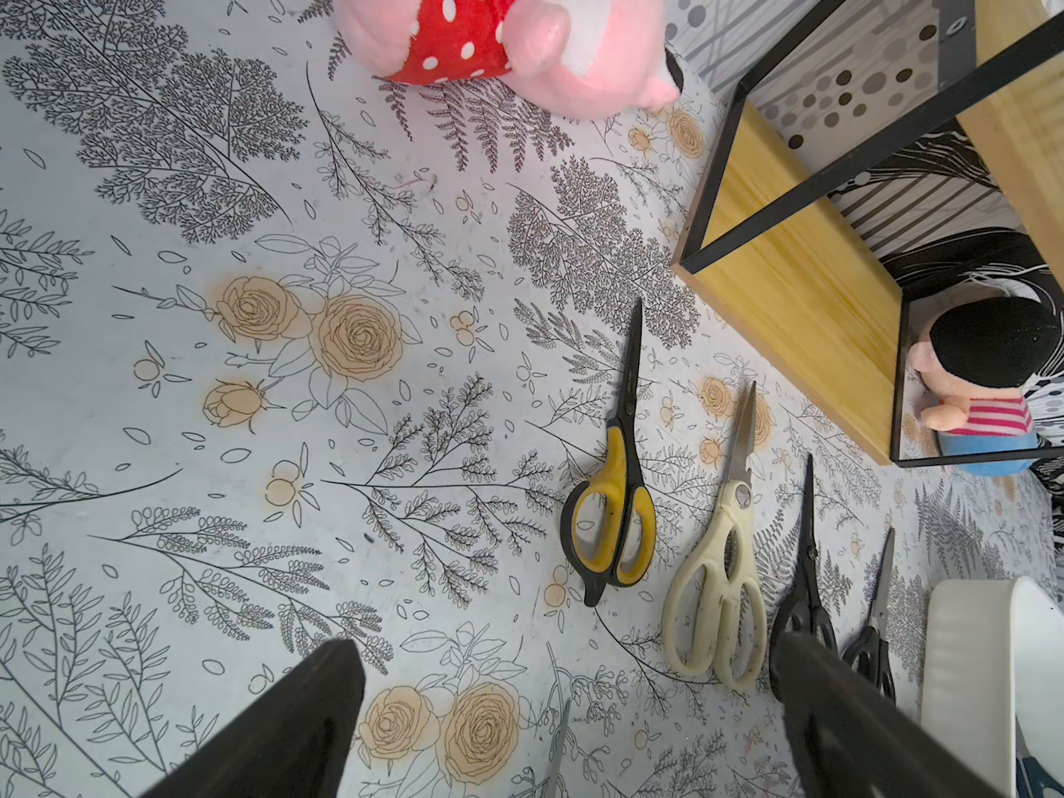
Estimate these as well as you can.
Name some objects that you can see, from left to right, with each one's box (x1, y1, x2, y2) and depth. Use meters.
pink plush toy: [334, 0, 683, 119]; 0.222 m
yellow and black scissors: [561, 300, 656, 606]; 0.253 m
cream-handled scissors: [662, 382, 767, 692]; 0.304 m
wooden shelf: [674, 105, 902, 465]; 0.391 m
black scissors: [769, 454, 838, 700]; 0.322 m
black scissors: [843, 527, 896, 704]; 0.356 m
plush toy with black hat: [908, 297, 1061, 477]; 0.447 m

